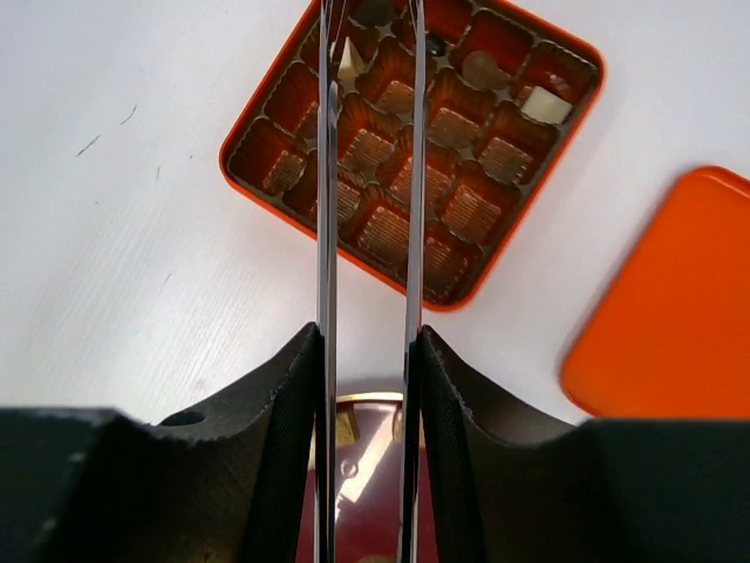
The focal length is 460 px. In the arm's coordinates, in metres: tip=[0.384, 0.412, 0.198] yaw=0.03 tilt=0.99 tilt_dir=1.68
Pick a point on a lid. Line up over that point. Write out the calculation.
Lid: at (668, 305)
Where the gripper would land: (402, 335)
Gap right in the image ≈ 0.180 m
Gap up in the image ≈ 0.022 m
Image right, in the arm's axes = (cos(yaw), sin(yaw)) = (cos(0.03), sin(0.03)) = (1.000, 0.030)
Image up, in the arm's axes = (-sin(yaw), cos(yaw)) = (-0.030, 1.000)
Move = gap right × image right + gap up × image up = 0.180 × (1.000, 0.030) + 0.022 × (-0.030, 1.000) = (0.179, 0.027) m
Goal = tip + move = (0.384, 0.412) + (0.179, 0.027) = (0.563, 0.439) m
Length of the move = √(0.179² + 0.027²) = 0.181 m
Lined up already (within 0.02 m)? 0.181 ≥ 0.02, so no
